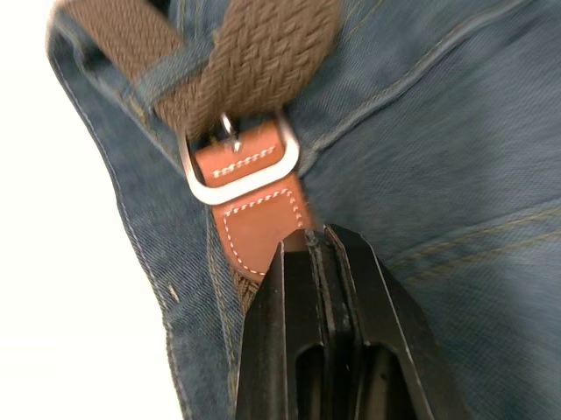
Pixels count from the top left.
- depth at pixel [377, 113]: 11 centimeters.
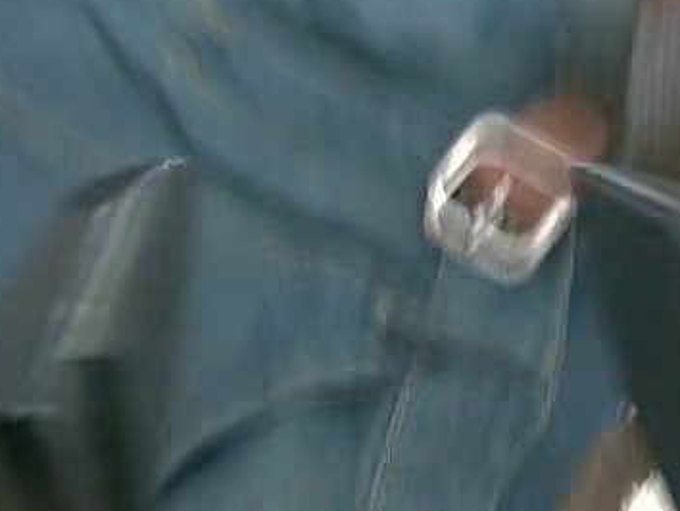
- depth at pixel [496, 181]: 25 centimeters.
